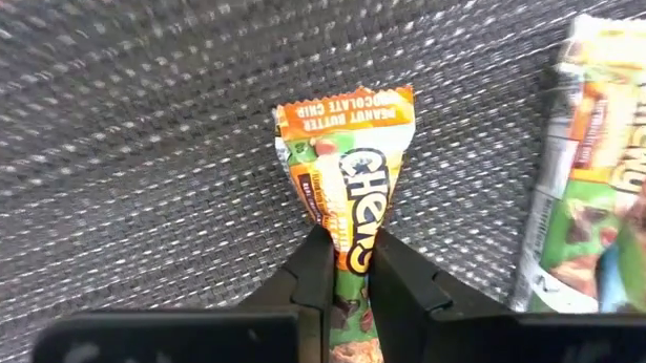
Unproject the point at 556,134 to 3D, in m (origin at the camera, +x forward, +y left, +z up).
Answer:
(0.136, -0.094, 0.019)

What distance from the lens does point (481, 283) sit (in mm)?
156

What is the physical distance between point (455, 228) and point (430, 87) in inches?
2.39

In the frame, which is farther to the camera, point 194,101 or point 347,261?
point 194,101

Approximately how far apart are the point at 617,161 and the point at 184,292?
0.563 feet

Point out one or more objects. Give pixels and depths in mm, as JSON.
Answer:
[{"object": "orange bar", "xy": [348, 172], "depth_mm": 94}]

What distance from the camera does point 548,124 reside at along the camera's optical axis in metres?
0.137

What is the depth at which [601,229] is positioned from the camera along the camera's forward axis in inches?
5.17

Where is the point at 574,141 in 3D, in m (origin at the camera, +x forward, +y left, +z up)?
(0.131, -0.098, 0.016)

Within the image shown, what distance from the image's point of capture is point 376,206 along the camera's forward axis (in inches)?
3.67

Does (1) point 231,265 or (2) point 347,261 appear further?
(1) point 231,265

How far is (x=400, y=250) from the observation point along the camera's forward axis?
0.086 m

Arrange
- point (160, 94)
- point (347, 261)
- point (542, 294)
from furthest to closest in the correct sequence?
1. point (542, 294)
2. point (160, 94)
3. point (347, 261)

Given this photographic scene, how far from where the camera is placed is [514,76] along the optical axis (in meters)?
0.130

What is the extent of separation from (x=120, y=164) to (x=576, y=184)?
173mm

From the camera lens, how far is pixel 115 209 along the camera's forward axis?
125mm

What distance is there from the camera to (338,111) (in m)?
0.097

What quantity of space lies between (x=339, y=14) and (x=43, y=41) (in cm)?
9.7
